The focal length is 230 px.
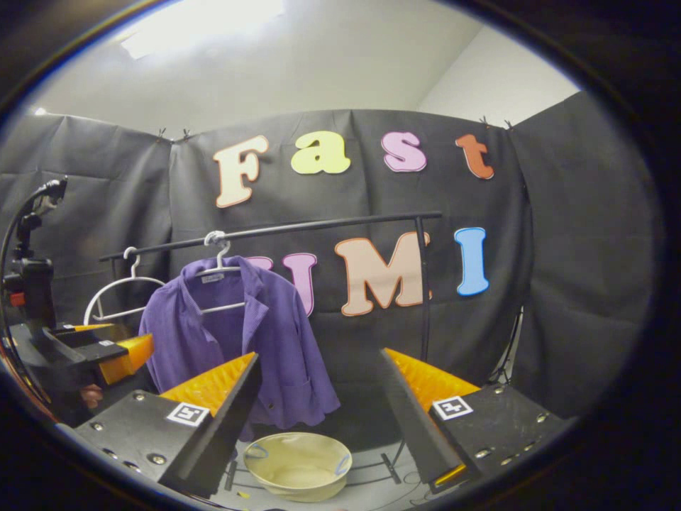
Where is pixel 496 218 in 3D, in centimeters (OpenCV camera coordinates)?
(68.3, -18.2, 81.3)

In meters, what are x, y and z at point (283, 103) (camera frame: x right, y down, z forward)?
(-0.323, -1.095, 1.101)

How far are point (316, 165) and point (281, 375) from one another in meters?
0.836

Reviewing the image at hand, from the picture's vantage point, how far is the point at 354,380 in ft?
2.554

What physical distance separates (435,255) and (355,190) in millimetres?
407

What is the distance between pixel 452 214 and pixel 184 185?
3.783 feet

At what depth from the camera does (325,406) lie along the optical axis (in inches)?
20.36

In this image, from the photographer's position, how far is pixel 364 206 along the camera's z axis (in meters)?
0.819

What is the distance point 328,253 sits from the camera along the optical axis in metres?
0.802

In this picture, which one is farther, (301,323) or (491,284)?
(491,284)

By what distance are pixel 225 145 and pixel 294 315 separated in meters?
0.919

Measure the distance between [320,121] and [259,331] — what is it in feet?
3.221

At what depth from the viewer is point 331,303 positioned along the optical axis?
31.42 inches

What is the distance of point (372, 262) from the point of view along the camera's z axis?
0.788 meters

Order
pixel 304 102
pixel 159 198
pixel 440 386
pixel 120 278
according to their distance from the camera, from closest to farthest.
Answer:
1. pixel 440 386
2. pixel 120 278
3. pixel 159 198
4. pixel 304 102

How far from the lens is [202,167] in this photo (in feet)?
2.743

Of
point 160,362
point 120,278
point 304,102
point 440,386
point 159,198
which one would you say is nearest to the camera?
point 440,386

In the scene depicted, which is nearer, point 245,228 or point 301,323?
point 301,323

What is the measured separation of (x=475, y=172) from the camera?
0.832 m

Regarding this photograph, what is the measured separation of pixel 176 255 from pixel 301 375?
724 mm

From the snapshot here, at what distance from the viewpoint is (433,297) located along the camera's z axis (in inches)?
31.66

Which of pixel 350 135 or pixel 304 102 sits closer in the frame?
pixel 350 135

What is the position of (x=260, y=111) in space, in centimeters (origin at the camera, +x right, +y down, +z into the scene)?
(-45.3, -100.5, 106.8)
